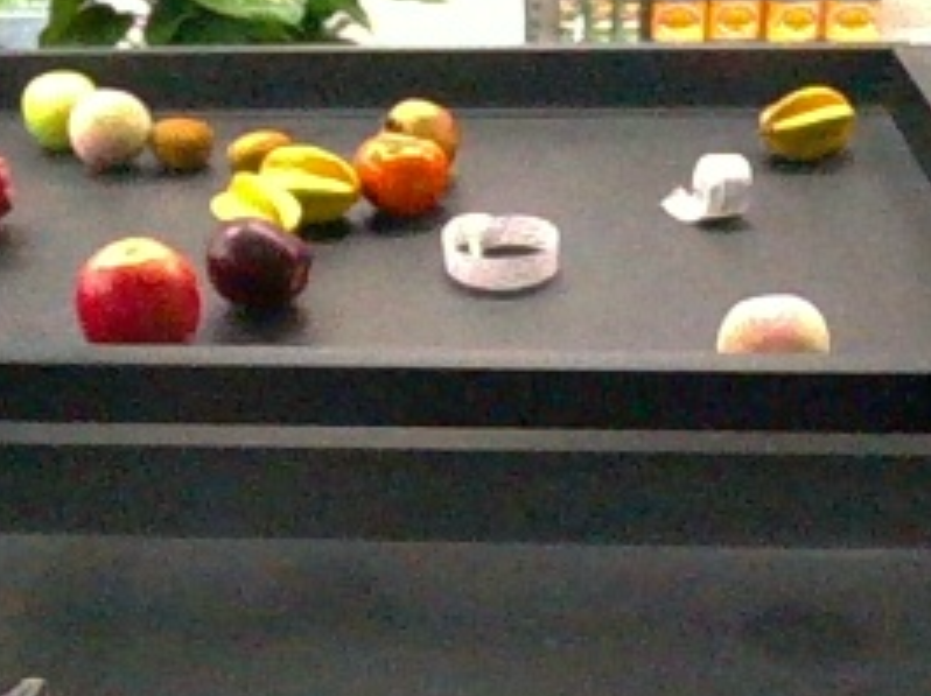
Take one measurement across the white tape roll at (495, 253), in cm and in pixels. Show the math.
Actual span ≈ 9.5 cm
Opposite edges: (446, 253), (558, 253)
Span in pixels = 558 − 446 = 112 px
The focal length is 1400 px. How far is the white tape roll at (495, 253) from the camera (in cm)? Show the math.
Depth = focal length × actual span ÷ span in pixels = 1400 × 9.5 ÷ 112 = 118.8 cm
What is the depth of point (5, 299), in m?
1.156
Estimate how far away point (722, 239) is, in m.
1.251
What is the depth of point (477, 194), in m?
1.349
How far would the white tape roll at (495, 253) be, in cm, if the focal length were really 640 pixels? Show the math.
Depth = focal length × actual span ÷ span in pixels = 640 × 9.5 ÷ 112 = 54.3 cm
